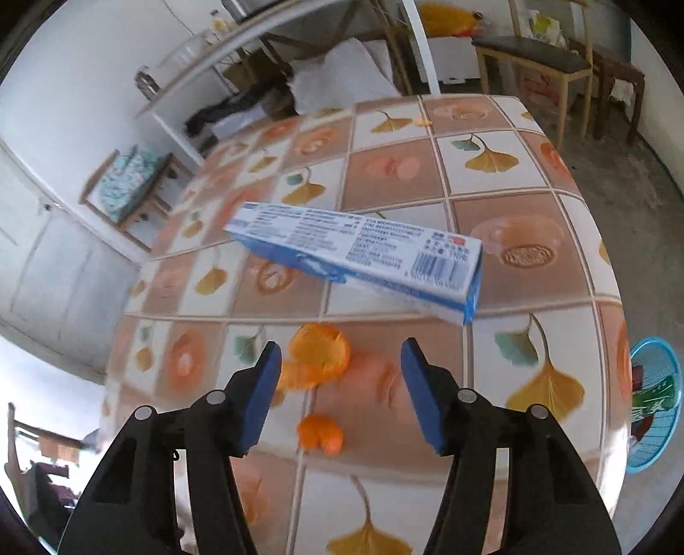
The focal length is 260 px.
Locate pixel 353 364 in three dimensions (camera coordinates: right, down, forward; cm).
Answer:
(0.9, 5.3, 16.2)

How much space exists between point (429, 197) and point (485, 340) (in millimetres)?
125

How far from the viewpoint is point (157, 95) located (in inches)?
26.43

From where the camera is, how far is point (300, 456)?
14.2 cm

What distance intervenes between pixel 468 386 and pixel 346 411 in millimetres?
74

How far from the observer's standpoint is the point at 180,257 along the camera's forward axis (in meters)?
0.321

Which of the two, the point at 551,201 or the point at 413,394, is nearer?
the point at 413,394

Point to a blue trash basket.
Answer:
[652,401]

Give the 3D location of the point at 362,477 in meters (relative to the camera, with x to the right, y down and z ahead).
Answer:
(0.014, 0.115, 0.122)

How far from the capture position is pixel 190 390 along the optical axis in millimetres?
201

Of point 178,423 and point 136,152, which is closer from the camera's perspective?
point 178,423

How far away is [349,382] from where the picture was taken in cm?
15.6

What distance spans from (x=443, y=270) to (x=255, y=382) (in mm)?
96

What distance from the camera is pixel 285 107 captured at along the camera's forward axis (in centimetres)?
100.6

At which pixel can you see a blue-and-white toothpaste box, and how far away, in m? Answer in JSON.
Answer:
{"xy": [364, 255], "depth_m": 0.142}

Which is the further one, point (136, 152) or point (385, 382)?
point (136, 152)

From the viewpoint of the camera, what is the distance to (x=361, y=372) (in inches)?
6.17

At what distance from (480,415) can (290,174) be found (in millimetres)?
314

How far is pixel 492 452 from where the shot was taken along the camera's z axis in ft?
0.164
